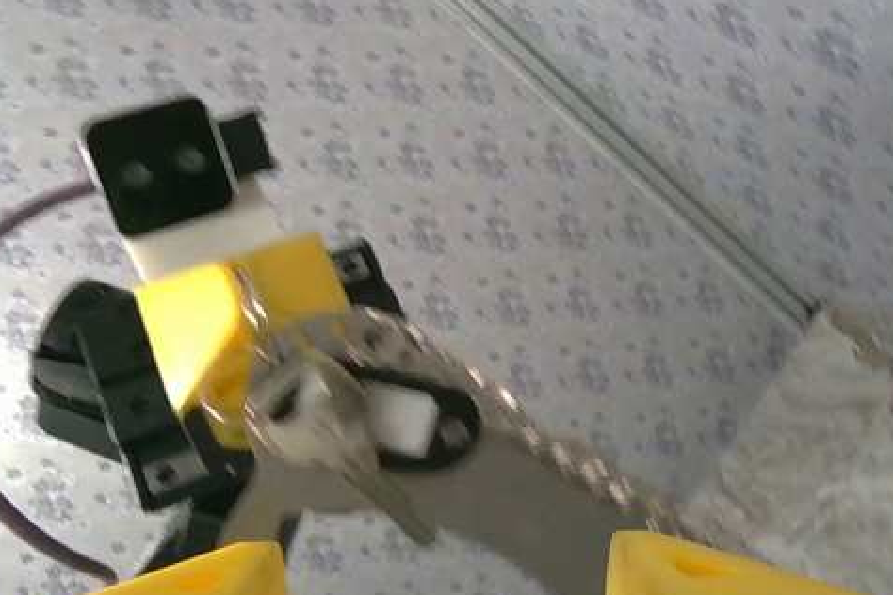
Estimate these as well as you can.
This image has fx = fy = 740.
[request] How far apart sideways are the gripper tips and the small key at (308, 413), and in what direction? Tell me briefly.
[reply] 3.1cm left, approximately.
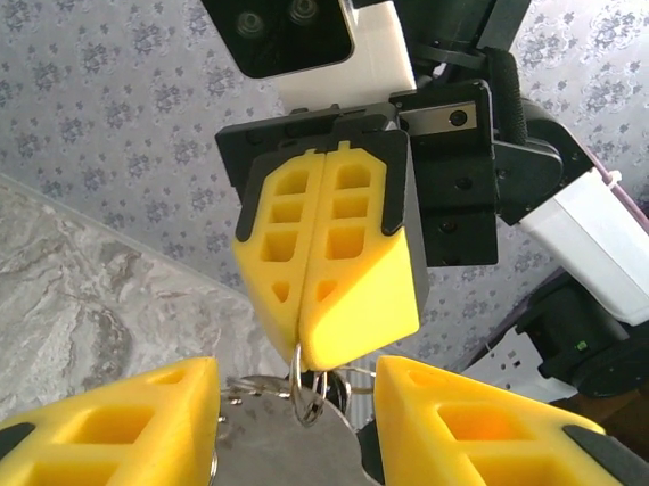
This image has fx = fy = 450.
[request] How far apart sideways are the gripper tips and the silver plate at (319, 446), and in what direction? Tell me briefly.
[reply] 0.6cm right, approximately.
